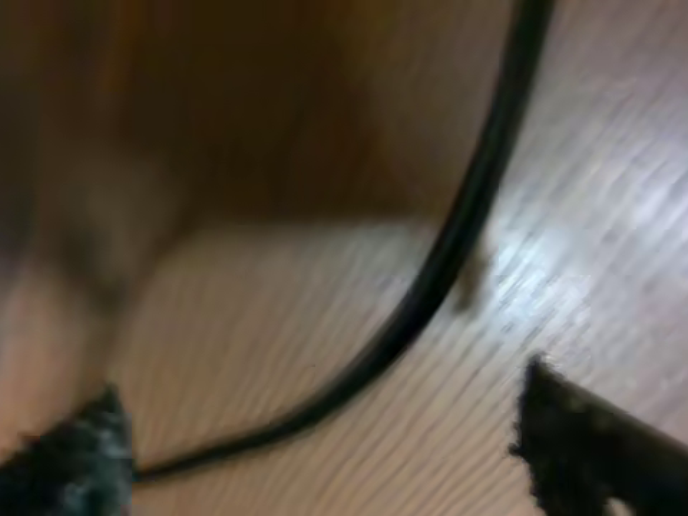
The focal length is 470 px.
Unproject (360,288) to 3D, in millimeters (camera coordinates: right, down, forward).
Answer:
(4, 7, 111)

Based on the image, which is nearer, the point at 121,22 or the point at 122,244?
the point at 121,22

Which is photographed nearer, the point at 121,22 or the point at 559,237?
the point at 121,22

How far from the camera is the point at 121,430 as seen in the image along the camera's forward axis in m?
0.087

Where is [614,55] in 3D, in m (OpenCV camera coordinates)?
(0.048, -0.036, 0.086)

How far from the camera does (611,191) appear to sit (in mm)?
100

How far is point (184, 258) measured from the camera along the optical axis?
0.106 metres

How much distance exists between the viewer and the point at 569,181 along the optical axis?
0.098 meters

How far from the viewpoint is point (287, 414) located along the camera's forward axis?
132 millimetres

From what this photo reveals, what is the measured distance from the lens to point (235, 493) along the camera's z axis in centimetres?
15.1

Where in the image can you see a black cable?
[466,228]

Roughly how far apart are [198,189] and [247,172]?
0.038 feet

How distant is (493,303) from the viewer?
0.113 metres

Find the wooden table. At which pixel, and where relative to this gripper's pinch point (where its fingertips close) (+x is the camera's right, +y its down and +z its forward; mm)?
[674,171], offset (73, -52, 3)

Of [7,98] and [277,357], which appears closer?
[7,98]

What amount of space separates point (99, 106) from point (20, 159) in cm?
2.3

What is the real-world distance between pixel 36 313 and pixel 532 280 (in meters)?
0.123

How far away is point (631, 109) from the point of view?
91 mm

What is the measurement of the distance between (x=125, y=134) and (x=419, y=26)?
0.061m
